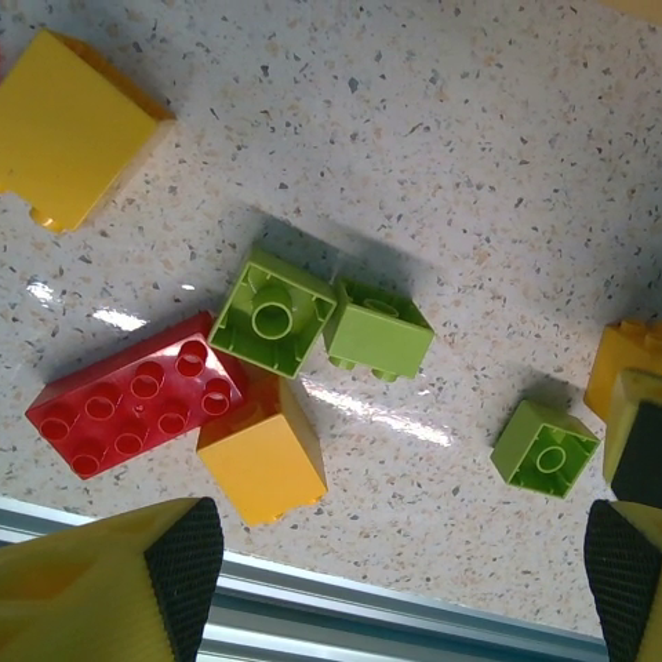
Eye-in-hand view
If a spotlight sweeping sideways lit the orange block located at (x=651, y=348) first and then the small green lego located at (x=544, y=448), which way was it moving, right or left? Answer: left
In image pixels, stepping by dx = x of the yellow brick located at (x=57, y=138) minus x of the small green lego located at (x=544, y=448) moves you which way, left or right? Answer: left
Suppose the camera faces due south. Is the yellow brick located at (x=57, y=138) on the west or east side of the orange block located at (x=651, y=348)? Answer: east
If depth keying removed only the more distant of the orange block located at (x=651, y=348) and the yellow brick located at (x=57, y=138), would the yellow brick located at (x=57, y=138) disappear from the picture? Answer: no
Would the small green lego located at (x=544, y=448) need a longer hook than the yellow brick located at (x=57, y=138) to pull it in to the camera? Answer: yes
